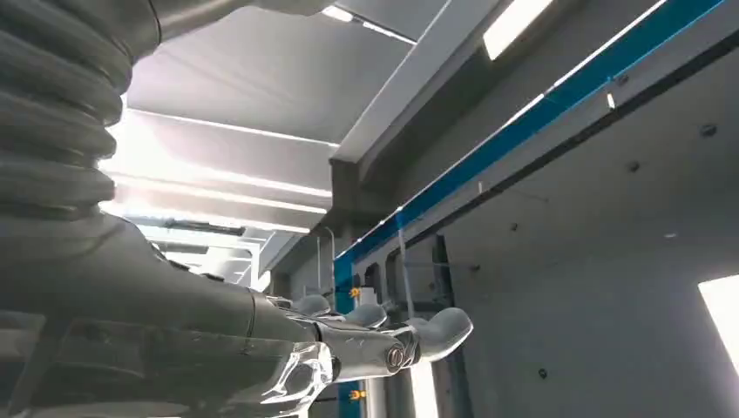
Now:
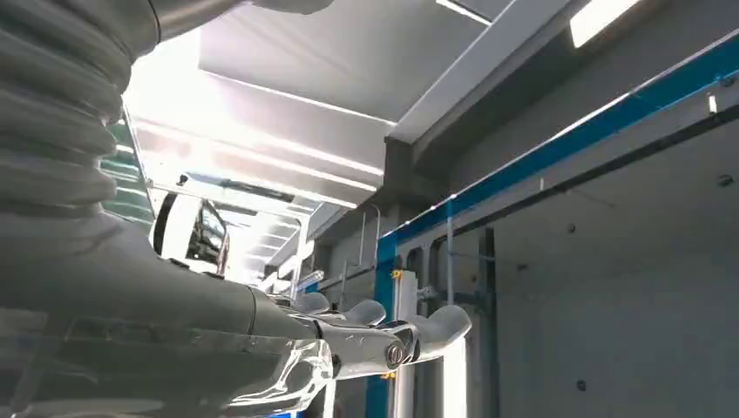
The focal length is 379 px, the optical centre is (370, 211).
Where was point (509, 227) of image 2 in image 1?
[458, 232]
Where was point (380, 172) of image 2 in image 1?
[328, 194]
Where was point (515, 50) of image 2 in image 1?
[441, 67]
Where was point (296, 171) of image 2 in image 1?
[243, 202]
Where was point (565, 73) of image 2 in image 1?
[488, 84]
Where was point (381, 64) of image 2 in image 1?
[316, 88]
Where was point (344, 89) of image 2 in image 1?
[283, 116]
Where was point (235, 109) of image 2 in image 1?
[172, 145]
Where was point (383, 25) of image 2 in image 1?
[313, 52]
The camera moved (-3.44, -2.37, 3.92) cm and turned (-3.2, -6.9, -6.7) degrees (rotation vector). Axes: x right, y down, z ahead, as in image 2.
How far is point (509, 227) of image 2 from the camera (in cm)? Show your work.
In image 1: (458, 232)
Lens distortion: small
With the camera's turn undone = (458, 232) rotated by (3.2, 6.9, 6.7) degrees = (505, 224)
Disparity in x = 505 - 509 = -4 px, too small to triangulate
Depth ≈ 369.6 cm
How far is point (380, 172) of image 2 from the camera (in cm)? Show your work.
In image 1: (328, 194)
Lens distortion: small
With the camera's turn undone = (328, 194) rotated by (3.2, 6.9, 6.7) degrees = (377, 171)
Disparity in x = 377 - 380 = -3 px, too small to triangulate
Depth ≈ 471.0 cm
